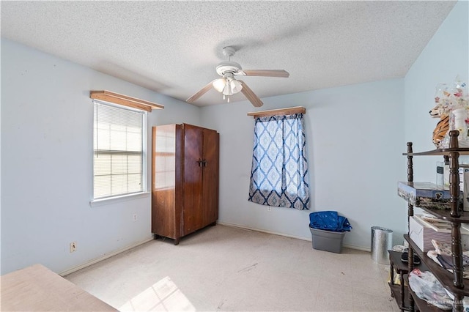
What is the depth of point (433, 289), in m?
1.42
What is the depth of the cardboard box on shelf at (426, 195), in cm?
128.4
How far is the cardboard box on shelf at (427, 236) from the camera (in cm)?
140.9
